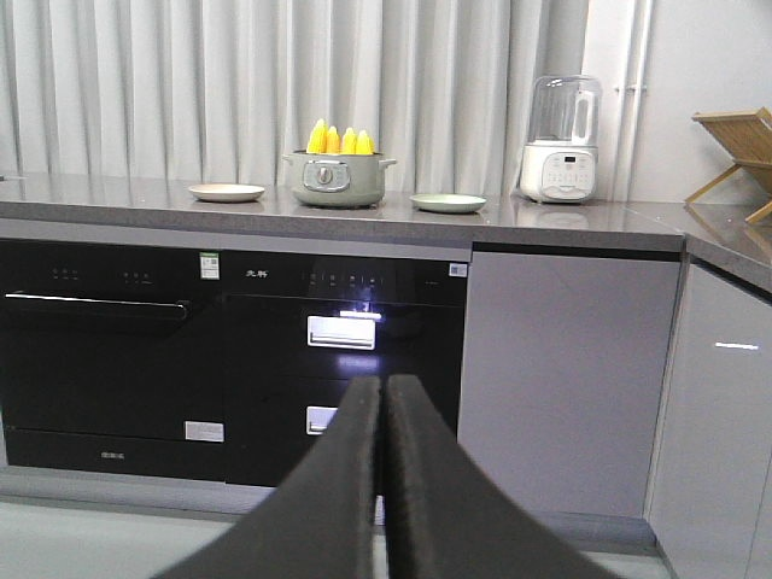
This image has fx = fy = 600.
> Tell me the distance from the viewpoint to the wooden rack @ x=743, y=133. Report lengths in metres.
1.617 m.
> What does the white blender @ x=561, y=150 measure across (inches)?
8.4 in.
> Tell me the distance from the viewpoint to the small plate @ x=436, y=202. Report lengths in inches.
62.4 in.
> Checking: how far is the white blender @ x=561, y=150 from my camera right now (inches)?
67.0 in.
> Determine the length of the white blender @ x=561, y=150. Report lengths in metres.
0.356 m.
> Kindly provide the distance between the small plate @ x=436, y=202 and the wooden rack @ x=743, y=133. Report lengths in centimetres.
84.4 cm.
